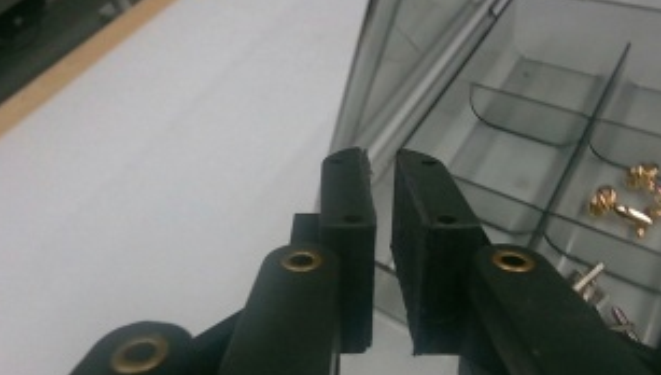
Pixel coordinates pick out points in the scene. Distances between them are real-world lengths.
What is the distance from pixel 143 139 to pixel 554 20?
0.820 ft

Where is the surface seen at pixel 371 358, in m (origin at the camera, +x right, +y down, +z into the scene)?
(0.017, 0.069, 0.187)

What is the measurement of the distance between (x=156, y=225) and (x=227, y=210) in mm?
39

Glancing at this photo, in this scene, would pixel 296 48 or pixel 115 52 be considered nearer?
pixel 296 48

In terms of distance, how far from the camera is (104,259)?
244mm

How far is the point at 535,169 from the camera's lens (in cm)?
22.5

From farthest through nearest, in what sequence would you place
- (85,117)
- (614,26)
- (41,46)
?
1. (41,46)
2. (85,117)
3. (614,26)

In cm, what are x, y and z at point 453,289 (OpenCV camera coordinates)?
(1.7, 1.4, 6.5)

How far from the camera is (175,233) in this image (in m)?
0.25

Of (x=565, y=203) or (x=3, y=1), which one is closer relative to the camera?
(x=565, y=203)

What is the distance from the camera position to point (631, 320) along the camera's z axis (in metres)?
0.17

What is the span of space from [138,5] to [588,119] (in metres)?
0.41

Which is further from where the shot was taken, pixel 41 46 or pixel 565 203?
pixel 41 46

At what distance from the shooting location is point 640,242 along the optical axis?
193 mm

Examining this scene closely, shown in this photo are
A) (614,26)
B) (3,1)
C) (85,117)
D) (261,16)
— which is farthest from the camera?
(3,1)

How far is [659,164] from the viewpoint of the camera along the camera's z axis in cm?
20.3

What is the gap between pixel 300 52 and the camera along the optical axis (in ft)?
1.06

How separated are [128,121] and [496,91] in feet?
0.76

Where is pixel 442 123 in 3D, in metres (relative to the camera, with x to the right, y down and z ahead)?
(0.055, -0.031, 0.228)

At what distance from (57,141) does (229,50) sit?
13.0 cm

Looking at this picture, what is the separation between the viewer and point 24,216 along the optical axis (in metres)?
0.27

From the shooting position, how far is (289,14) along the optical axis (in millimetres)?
357
